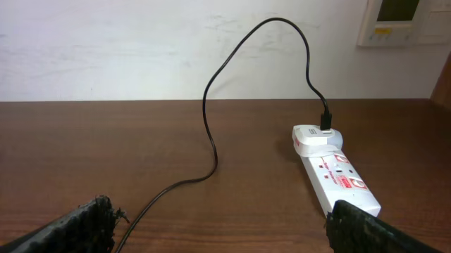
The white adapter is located 26.7 cm from the end effector's fingertips.
